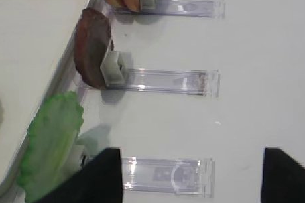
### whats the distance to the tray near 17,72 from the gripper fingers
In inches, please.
Close to 15.5 in.

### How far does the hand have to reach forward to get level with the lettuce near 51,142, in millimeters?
Around 147 mm to go.

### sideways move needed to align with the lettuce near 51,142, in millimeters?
Probably 120 mm to the left.

